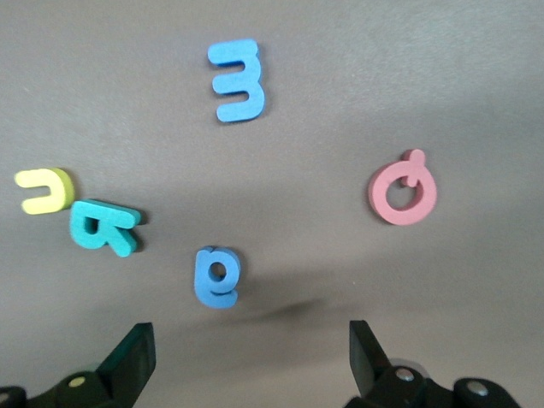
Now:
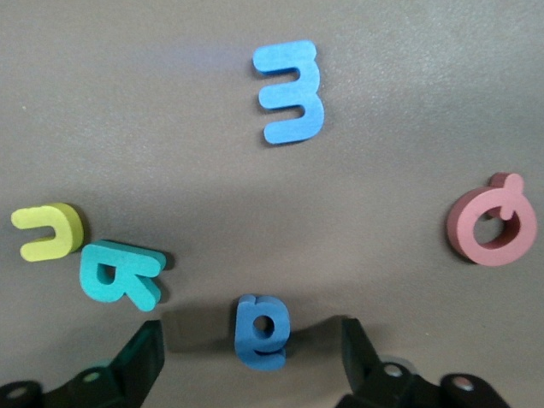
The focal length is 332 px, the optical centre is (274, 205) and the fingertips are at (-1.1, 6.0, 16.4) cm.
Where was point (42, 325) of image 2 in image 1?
[39, 267]
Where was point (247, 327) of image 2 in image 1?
[204, 271]
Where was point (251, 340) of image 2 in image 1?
[207, 282]
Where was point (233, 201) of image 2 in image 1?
[195, 169]
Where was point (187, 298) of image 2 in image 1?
[157, 248]
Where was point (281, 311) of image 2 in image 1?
[232, 260]
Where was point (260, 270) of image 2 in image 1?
[217, 226]
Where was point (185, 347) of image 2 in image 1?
[155, 288]
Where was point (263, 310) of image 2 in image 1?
[216, 257]
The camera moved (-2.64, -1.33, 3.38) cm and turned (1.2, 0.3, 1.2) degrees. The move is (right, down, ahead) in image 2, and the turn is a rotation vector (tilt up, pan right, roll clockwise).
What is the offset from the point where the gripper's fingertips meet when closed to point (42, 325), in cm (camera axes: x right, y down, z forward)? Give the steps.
Match in image 1: (39, 267)
Lens distortion: small
With the camera's turn undone = (39, 267) rotated by (-1.2, -0.3, -1.2) degrees = (37, 279)
Shift in y = 279 - 325 = -46 px
Pixels from centre = 279 - 205 = 74 px
Depth = (focal length * move down - pixels from centre * move ahead) / shift = (332 * (-1.33) - 74 * 3.38) / (-46) = (-441.56 - 250.12) / (-46) = -691.68 / (-46) = 15.0 cm
Right of the camera = (x - centre x) * depth / focal length = (42 - 274) * 15.0 / 332 = -10.5 cm
Down from the camera = (y - centre y) * depth / focal length = (325 - 205) * 15.0 / 332 = 5.4 cm
From the fingertips = (right, down, depth) - fingertips = (-10.5, 5.4, 15.0) - (-1.1, 6.0, 16.4) = (-9.4, -0.6, -1.4) cm
Between the fingers? no
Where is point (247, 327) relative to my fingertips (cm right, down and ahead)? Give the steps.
Match in image 1: (204, 271)
Lens distortion: small
With the camera's turn undone = (204, 271) rotated by (-1.2, -0.3, -1.2) degrees = (203, 280)
Shift in y = 280 - 327 = -47 px
Pixels from centre = 280 - 205 = 75 px
Depth = (focal length * move down - pixels from centre * move ahead) / shift = (332 * (-1.33) - 75 * 3.38) / (-47) = (-441.56 - 253.5) / (-47) = -695.06 / (-47) = 14.8 cm
Right of the camera = (x - centre x) * depth / focal length = (247 - 274) * 14.8 / 332 = -1.2 cm
Down from the camera = (y - centre y) * depth / focal length = (327 - 205) * 14.8 / 332 = 5.4 cm
From the fingertips = (right, down, depth) - fingertips = (-1.2, 5.4, 14.8) - (-1.1, 6.0, 16.4) = (-0.1, -0.6, -1.6) cm
Between the fingers? yes
